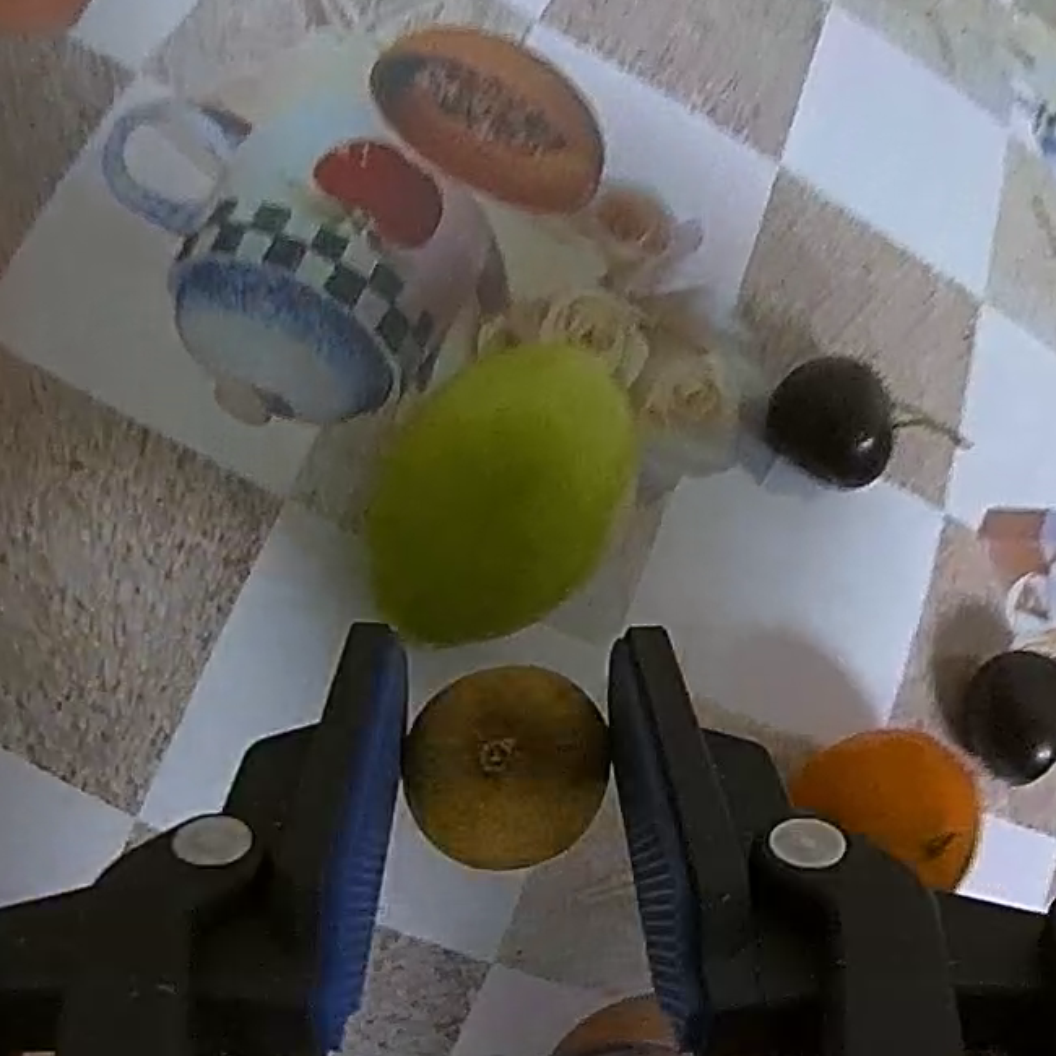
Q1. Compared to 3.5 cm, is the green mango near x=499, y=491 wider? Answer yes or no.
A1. yes

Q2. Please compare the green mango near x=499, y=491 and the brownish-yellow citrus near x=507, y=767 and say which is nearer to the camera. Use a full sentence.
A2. In the comparison between the green mango near x=499, y=491 and the brownish-yellow citrus near x=507, y=767, the closer to the camera is the brownish-yellow citrus.

